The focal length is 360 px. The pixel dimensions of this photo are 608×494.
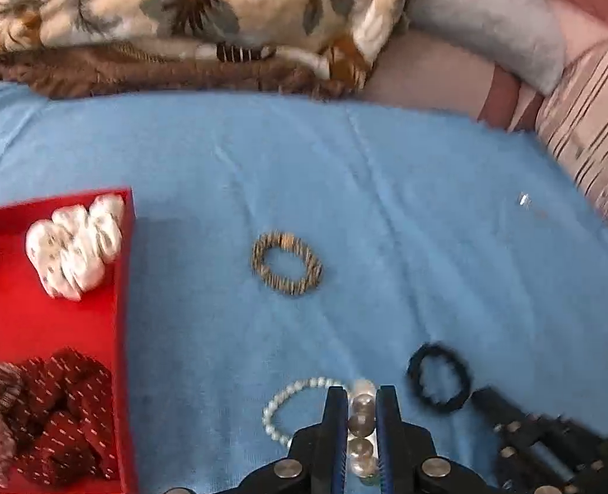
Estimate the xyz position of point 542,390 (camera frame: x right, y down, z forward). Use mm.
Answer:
(209, 123, 249)

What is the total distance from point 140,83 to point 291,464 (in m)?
0.552

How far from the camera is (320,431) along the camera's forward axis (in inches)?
3.37

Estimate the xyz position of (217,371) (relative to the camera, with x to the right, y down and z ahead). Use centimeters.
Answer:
(-5.9, 8.1, 22.6)

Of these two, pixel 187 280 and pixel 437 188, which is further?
pixel 437 188

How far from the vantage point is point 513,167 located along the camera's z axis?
1.734 feet

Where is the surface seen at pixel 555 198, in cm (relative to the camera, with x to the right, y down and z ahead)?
(41.4, -9.8, 49.7)

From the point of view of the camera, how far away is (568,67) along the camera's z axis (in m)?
0.525

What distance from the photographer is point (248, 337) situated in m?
0.249

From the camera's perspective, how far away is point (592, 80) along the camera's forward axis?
1.554 ft

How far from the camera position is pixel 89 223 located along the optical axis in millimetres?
235

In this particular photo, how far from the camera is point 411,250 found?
34.1 cm

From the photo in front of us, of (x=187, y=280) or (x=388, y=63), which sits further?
(x=388, y=63)

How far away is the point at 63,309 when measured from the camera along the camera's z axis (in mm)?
227

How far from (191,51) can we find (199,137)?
163mm

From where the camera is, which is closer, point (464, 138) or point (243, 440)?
point (243, 440)

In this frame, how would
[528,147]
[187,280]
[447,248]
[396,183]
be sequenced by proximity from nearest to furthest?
1. [187,280]
2. [447,248]
3. [396,183]
4. [528,147]

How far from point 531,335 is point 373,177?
24.4cm

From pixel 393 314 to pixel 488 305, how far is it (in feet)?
0.342

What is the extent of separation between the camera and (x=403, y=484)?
6.2 cm

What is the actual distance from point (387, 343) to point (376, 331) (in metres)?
0.013

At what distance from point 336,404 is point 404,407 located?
158 mm

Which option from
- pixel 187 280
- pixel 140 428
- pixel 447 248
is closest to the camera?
pixel 140 428
